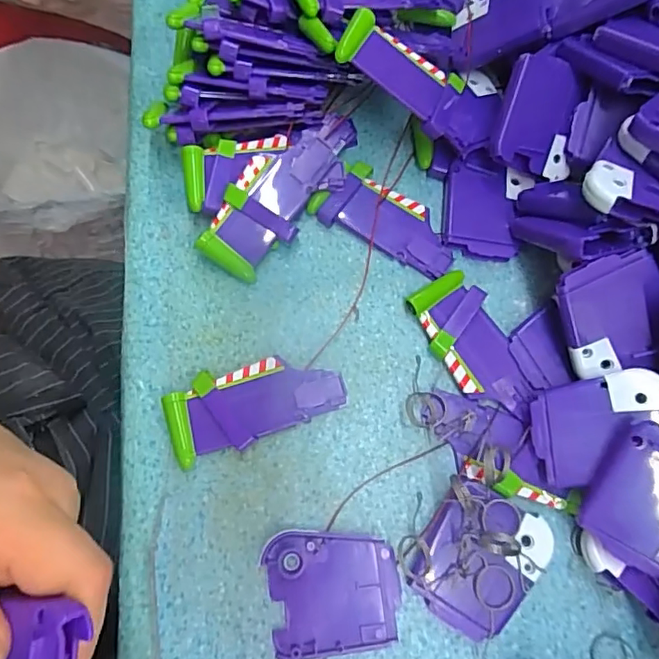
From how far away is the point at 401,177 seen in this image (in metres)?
0.324

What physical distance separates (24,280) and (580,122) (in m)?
0.452

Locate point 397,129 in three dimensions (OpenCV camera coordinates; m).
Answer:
(0.043, -0.126, 0.333)

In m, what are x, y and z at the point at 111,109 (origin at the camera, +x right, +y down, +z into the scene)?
(-0.363, -0.368, 0.890)

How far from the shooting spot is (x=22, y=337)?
419 millimetres

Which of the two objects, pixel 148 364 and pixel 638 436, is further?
pixel 148 364

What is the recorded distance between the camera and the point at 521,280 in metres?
0.309

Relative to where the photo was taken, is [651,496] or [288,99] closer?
[651,496]

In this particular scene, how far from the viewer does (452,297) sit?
29.7 cm

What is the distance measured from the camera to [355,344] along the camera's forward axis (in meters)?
0.298

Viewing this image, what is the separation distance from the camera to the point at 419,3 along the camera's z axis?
31.0 centimetres

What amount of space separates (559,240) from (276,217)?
0.148 m

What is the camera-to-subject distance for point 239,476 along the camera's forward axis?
0.280 meters

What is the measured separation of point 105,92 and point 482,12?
0.743 meters

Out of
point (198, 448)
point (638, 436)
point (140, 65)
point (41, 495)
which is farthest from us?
point (140, 65)

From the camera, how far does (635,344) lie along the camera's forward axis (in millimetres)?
259

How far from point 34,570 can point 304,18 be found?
28.9 centimetres

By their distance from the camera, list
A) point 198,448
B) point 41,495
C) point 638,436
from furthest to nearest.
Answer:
point 198,448 → point 638,436 → point 41,495

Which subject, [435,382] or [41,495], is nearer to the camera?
[41,495]

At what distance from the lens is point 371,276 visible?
30.8 cm

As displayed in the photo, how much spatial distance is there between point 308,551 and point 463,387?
0.111 meters

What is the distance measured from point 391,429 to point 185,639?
5.37 inches

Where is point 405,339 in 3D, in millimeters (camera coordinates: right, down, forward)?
(42, 5, 299)
